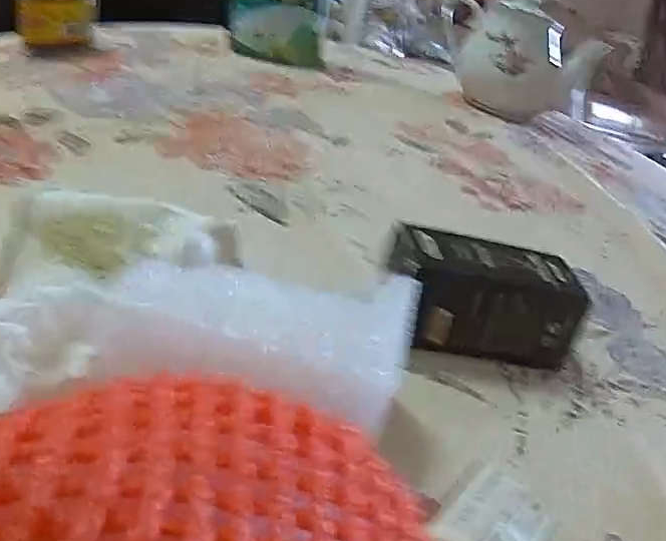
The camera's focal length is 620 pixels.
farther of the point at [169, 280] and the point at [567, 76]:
the point at [567, 76]
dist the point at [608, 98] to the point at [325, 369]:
442.3 centimeters
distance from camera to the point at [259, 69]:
66.4 centimeters
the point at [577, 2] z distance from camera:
430.8 centimeters
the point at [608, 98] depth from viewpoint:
391.4 centimeters
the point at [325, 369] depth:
15.3 centimeters
